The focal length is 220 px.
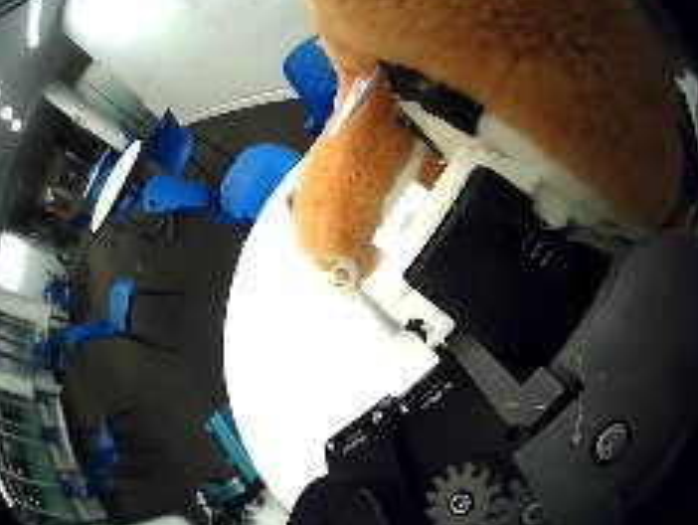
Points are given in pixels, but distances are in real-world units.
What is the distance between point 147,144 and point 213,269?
1.098 metres

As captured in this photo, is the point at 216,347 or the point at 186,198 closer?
the point at 186,198

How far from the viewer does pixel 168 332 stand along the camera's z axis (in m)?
1.569

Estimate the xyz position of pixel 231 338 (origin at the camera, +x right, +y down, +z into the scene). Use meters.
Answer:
(-0.256, 0.174, 0.448)

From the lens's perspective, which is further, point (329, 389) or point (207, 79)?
point (207, 79)

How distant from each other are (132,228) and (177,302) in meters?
1.520

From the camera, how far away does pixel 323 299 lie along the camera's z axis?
1.365ft

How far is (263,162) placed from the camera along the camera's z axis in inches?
43.06

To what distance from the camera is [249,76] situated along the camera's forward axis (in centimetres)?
181.8

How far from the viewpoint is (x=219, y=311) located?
58.42 inches

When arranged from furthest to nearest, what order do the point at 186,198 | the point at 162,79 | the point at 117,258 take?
the point at 117,258, the point at 162,79, the point at 186,198

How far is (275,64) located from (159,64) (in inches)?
66.59

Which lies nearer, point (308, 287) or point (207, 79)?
point (308, 287)

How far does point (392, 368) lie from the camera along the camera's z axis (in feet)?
1.146

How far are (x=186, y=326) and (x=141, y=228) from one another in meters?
1.747

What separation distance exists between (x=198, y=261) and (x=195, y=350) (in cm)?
76.2

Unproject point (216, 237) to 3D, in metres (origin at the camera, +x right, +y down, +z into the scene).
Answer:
(-1.136, -0.204, 1.726)

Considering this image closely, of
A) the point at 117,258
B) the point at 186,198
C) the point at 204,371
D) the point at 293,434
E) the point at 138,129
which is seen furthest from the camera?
the point at 138,129

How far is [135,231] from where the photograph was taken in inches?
80.14

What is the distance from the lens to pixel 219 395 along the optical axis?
128.2cm

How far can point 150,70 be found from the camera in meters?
1.551

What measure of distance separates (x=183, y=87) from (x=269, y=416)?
12.149 feet

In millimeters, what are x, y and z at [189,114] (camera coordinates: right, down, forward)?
(-2498, -2324, 2557)
